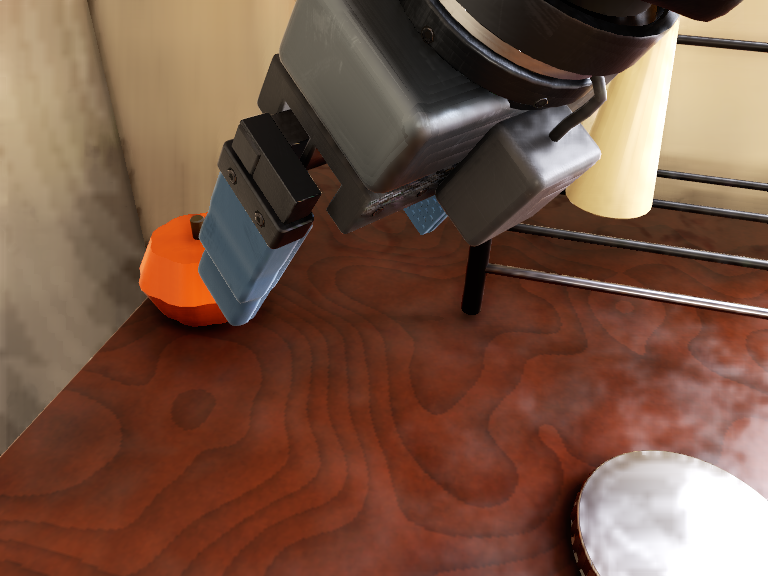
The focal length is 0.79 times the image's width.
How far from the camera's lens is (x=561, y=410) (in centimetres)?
31.3

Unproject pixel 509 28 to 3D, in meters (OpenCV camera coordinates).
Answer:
(0.026, -0.054, 0.128)

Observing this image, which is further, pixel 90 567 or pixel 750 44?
pixel 750 44

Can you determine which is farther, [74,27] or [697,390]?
[74,27]

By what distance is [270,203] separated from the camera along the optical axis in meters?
0.169

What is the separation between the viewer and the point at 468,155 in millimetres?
170

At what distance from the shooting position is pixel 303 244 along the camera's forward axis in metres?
0.429

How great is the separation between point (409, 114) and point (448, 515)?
187 mm

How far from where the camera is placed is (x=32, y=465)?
276 mm

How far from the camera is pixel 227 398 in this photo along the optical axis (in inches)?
12.29

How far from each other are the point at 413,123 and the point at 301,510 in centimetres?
18.7

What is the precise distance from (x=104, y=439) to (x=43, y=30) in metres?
0.387

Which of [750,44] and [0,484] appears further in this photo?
[750,44]

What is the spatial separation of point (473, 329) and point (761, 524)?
0.167m

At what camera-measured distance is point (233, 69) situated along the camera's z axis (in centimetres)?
55.3

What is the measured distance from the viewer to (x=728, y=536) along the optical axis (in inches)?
9.69

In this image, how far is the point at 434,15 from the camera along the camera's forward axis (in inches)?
5.46

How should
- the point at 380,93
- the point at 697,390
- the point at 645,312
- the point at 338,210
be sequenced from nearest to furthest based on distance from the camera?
1. the point at 380,93
2. the point at 338,210
3. the point at 697,390
4. the point at 645,312

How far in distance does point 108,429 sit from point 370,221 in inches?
7.66

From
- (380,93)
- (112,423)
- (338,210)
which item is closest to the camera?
(380,93)

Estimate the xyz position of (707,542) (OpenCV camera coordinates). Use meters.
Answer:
(0.128, 0.101, 0.244)

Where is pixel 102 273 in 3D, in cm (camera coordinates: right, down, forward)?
(-29.2, -1.5, 63.7)

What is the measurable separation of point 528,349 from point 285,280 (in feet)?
0.516
